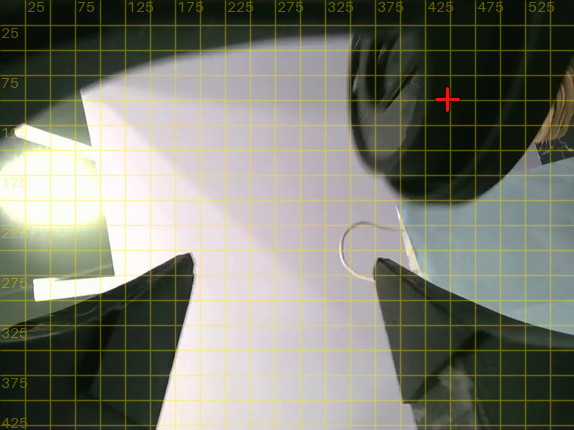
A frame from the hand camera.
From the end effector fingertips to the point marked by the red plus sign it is 9 cm.
